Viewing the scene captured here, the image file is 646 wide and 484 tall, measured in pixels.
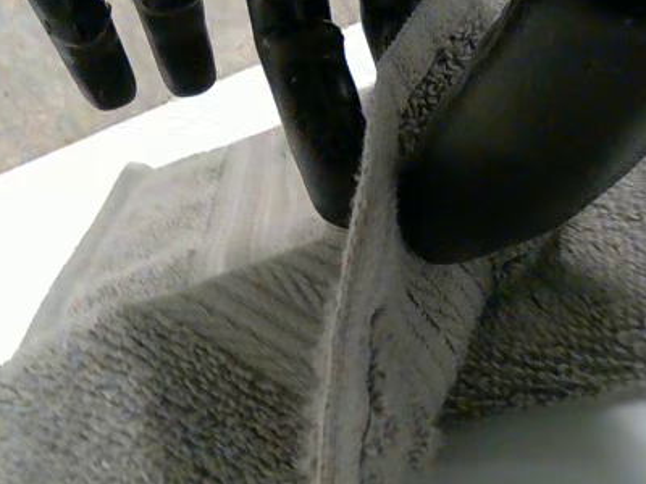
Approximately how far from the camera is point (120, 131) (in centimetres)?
65.5

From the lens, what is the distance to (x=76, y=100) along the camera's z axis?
675 millimetres

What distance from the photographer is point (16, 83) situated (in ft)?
2.163

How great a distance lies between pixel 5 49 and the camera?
64.7 centimetres

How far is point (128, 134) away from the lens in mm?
634

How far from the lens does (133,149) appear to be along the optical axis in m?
0.589

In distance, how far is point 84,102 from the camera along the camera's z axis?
0.677m
